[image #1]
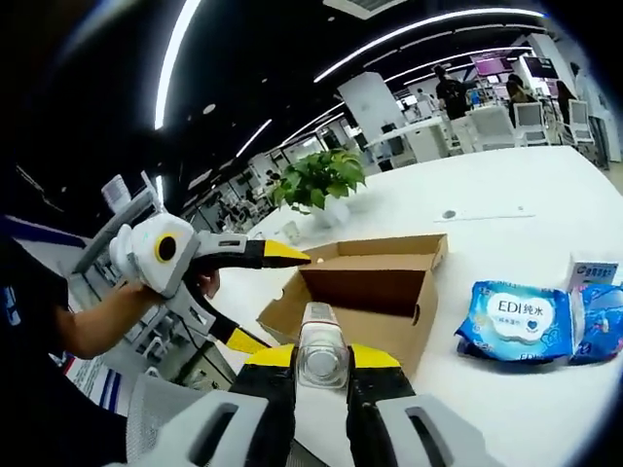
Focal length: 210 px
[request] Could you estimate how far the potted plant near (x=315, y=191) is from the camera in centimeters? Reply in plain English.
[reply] It's roughly 67.6 cm from the lens.
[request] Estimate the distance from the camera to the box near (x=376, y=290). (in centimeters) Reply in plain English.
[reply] Around 34.6 cm.
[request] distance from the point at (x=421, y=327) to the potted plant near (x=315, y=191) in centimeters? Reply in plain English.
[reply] My estimate is 55.8 cm.
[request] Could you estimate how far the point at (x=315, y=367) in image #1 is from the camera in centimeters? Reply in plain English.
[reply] I'd estimate 9.3 cm.
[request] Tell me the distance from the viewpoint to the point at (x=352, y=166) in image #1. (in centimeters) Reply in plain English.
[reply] I'd estimate 70.8 cm.
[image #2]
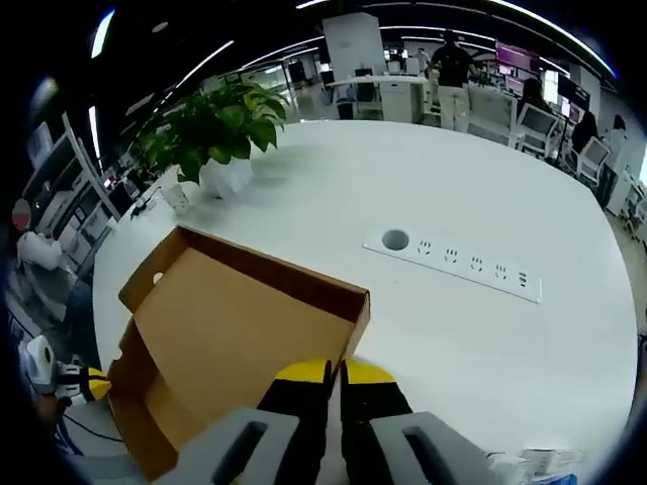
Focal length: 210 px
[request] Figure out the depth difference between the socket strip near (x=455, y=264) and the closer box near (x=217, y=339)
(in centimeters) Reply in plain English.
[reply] The socket strip near (x=455, y=264) is 10.0 cm farther back.
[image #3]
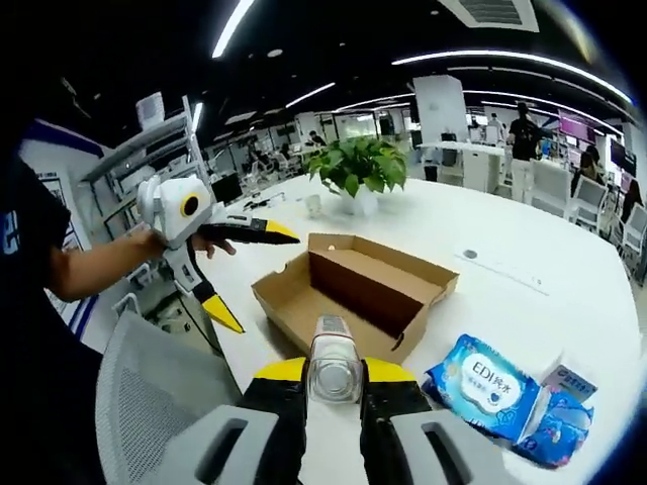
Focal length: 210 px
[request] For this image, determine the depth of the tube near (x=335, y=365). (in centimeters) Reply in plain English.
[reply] The camera is 9.7 cm from the tube near (x=335, y=365).
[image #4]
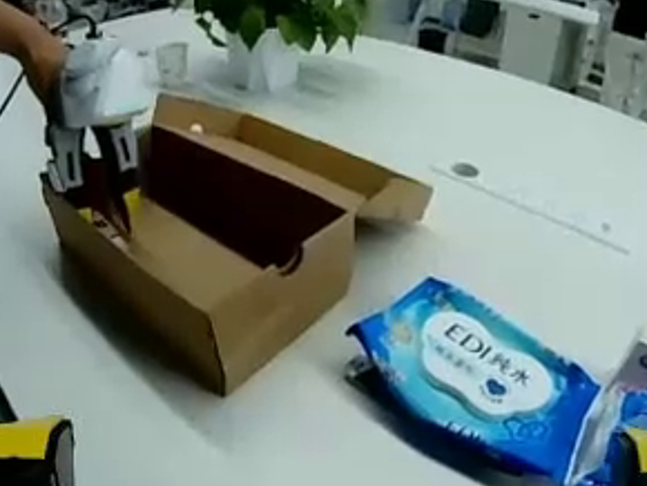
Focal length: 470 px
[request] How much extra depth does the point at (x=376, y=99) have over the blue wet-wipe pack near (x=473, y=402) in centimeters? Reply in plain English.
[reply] Roughly 56.2 cm farther from the camera.
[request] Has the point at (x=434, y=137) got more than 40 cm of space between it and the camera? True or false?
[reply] true
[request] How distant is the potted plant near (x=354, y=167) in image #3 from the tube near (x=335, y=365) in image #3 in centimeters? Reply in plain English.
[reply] Approximately 67.5 cm.
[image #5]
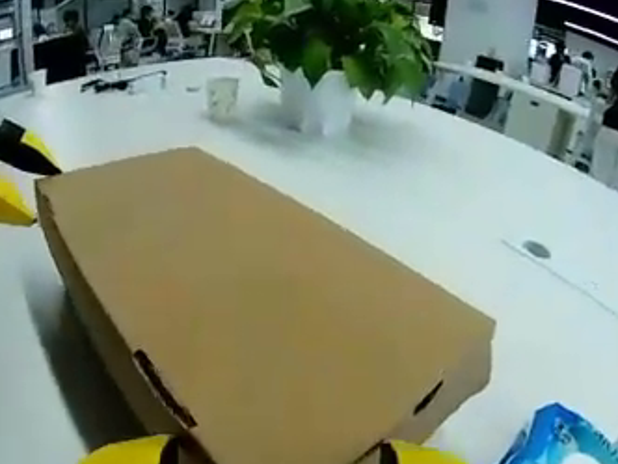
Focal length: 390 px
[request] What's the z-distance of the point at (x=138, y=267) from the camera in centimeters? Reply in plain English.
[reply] Roughly 16.8 cm from the viewpoint.
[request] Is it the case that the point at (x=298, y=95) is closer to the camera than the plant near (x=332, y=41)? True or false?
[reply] false
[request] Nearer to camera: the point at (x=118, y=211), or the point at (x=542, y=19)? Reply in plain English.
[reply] The point at (x=118, y=211).
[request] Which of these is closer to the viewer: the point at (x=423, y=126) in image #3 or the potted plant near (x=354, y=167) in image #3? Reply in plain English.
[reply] Looks like the potted plant near (x=354, y=167) in image #3.
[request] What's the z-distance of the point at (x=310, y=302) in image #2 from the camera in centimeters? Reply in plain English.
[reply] Depth: 17.7 cm.
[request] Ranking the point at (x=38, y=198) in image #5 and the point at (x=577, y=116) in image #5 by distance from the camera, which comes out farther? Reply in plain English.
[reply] That would be the point at (x=577, y=116) in image #5.
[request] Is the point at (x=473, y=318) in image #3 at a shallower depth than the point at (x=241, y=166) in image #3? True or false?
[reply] true
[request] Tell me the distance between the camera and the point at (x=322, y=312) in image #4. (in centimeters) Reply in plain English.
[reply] I'd estimate 40.3 cm.
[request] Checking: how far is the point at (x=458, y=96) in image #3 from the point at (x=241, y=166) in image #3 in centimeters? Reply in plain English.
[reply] Around 608.5 cm, point to point.
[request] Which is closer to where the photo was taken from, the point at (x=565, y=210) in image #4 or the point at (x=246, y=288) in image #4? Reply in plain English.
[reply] Closer: the point at (x=246, y=288) in image #4
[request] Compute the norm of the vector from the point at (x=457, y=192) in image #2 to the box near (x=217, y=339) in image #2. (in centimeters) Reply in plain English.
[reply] About 45.5 cm apart.
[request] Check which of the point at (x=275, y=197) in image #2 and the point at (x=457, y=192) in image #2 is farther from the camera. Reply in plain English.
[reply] Probably the point at (x=275, y=197) in image #2.
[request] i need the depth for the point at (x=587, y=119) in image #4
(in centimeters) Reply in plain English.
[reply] 85.3 cm from the camera.
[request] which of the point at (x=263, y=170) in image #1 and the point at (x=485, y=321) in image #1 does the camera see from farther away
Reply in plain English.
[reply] I think the point at (x=263, y=170) in image #1.
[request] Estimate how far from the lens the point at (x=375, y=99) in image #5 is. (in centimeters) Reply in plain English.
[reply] Close to 110.9 cm.
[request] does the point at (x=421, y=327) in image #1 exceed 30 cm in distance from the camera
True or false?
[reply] false
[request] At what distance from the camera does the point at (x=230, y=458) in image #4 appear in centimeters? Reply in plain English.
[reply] Maybe 29.4 cm.
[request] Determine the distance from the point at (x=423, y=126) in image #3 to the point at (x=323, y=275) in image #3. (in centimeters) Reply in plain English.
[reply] I get 566.7 cm.
